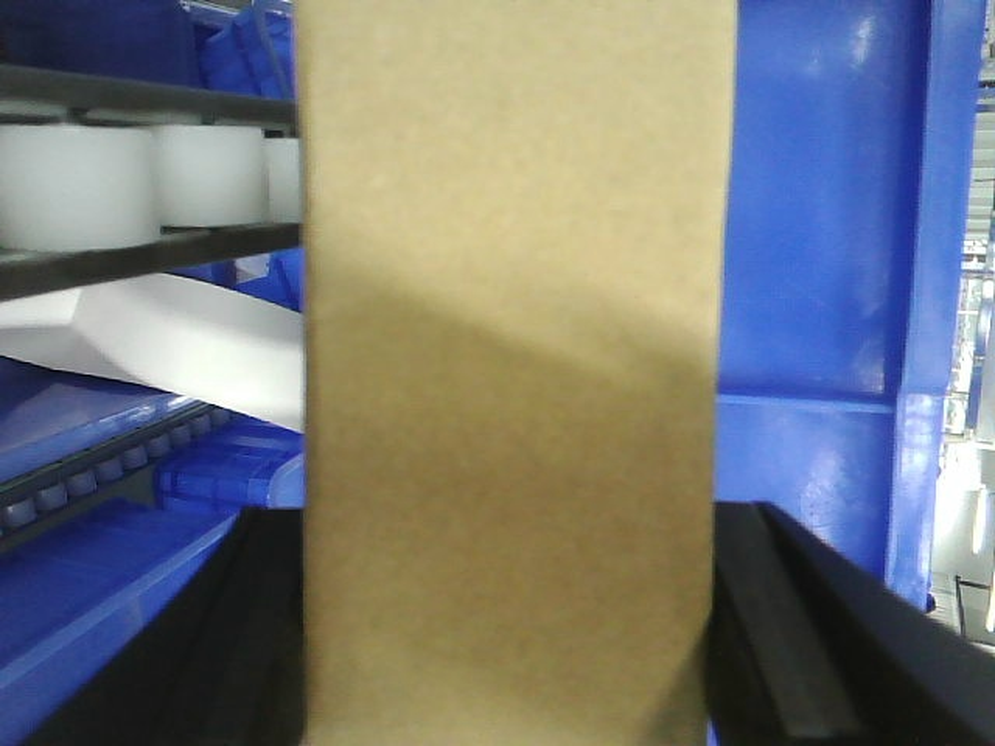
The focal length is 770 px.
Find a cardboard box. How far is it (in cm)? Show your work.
Location: (513, 390)
Endpoints: (307, 373), (715, 373)
Size in pixels = 715 - 307 = 408 px
True size ≈ 4.7 cm
Depth = focal length · true size / size in pixels = 770 · 4.7 / 408 = 8.9 cm
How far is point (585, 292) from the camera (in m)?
0.086
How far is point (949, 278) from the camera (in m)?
0.283
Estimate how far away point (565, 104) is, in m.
0.084
